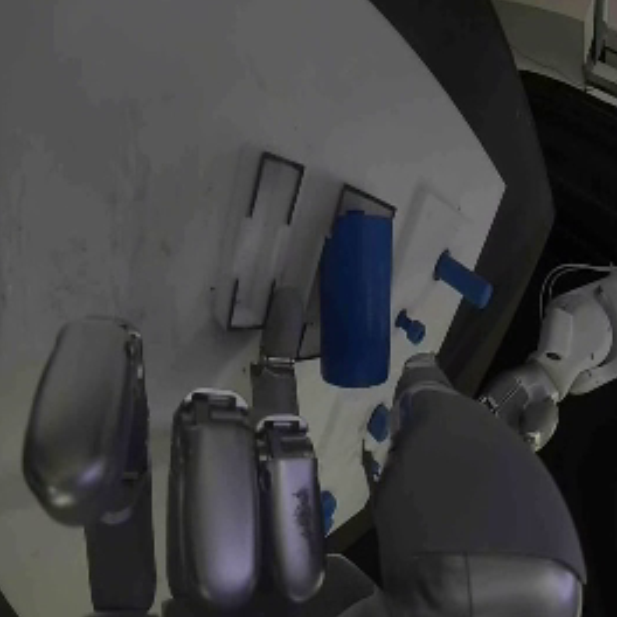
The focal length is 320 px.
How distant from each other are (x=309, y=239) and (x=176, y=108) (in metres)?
0.065

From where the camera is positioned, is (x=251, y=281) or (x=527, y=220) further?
(x=527, y=220)

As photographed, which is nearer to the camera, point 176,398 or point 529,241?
point 176,398

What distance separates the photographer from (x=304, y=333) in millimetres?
144

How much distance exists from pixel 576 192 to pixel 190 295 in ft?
4.388

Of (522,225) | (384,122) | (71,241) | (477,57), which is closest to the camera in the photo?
(71,241)

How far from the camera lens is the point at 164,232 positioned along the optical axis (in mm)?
105

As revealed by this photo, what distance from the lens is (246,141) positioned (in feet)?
0.366

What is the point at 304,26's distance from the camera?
106 millimetres

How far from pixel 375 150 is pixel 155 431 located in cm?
15.1

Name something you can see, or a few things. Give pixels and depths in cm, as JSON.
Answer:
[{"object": "board", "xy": [120, 125], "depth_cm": 8.2}]

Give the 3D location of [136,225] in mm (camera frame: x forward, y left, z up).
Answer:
(97, 57, 24)

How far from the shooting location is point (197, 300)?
0.404 feet

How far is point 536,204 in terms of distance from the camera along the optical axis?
0.392 m

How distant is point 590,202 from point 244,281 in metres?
1.329

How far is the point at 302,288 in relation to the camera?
0.451 feet

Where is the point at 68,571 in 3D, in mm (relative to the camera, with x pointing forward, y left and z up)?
(102, 118, -94)

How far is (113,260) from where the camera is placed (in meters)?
0.095
